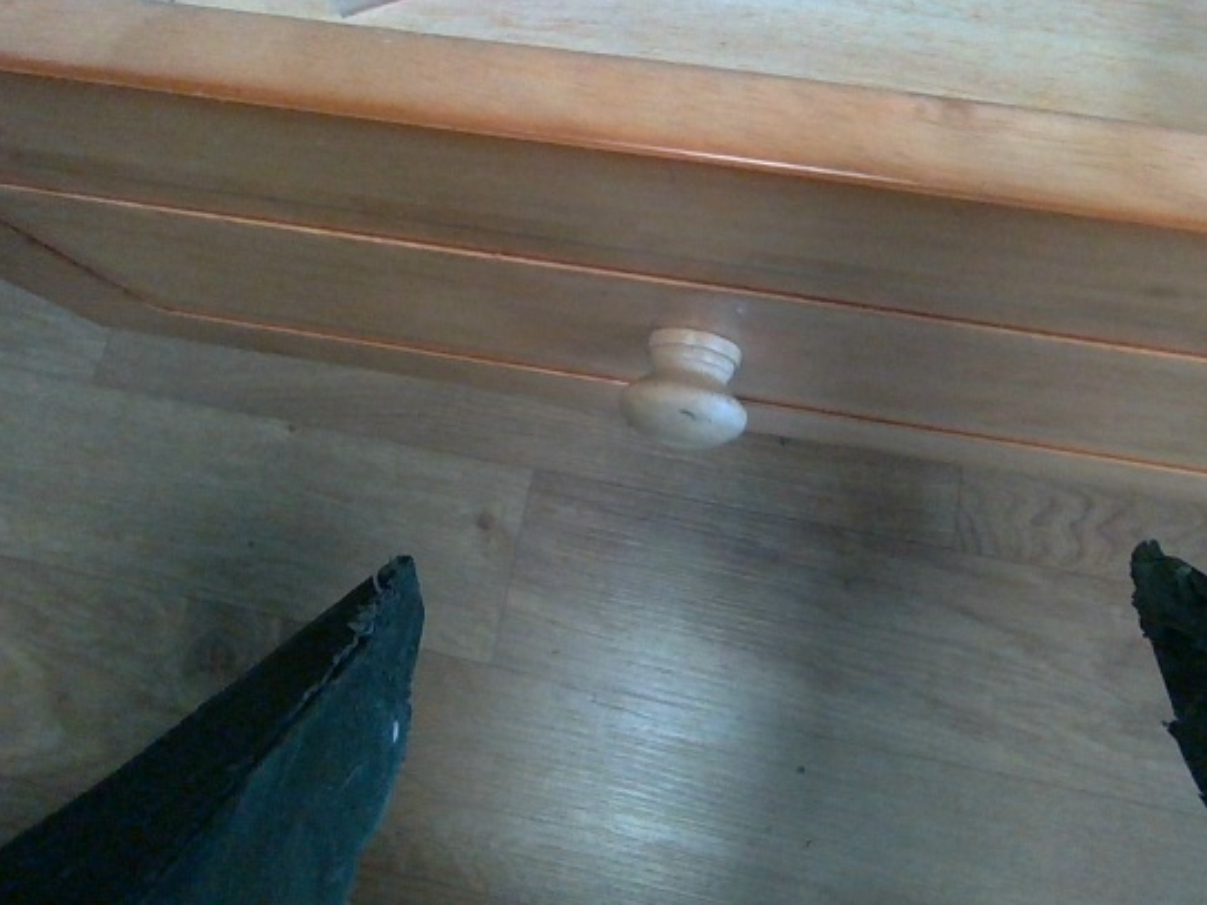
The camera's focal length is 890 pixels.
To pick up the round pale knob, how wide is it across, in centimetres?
Approximately 1.9 centimeters

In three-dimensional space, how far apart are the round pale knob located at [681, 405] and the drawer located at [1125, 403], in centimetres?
Approximately 8.3 centimeters

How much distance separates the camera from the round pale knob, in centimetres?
Approximately 16.3 centimeters

